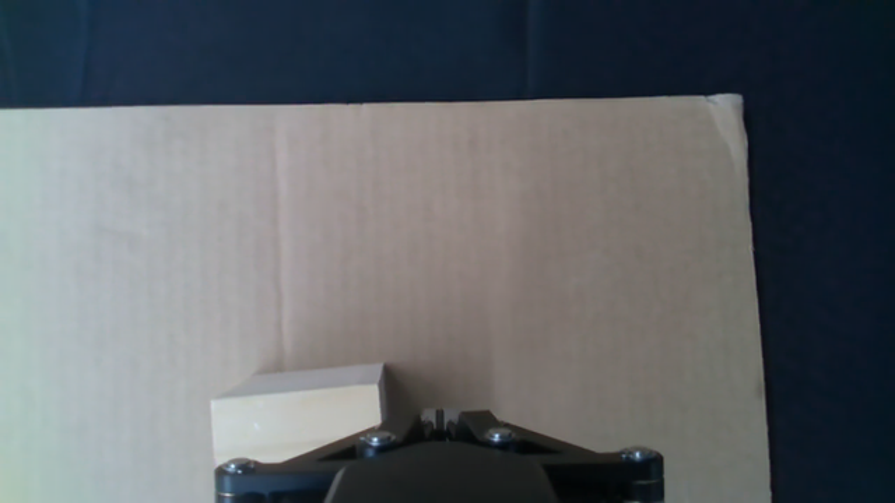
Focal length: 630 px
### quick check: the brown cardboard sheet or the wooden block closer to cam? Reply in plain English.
The wooden block is nearer the lens.

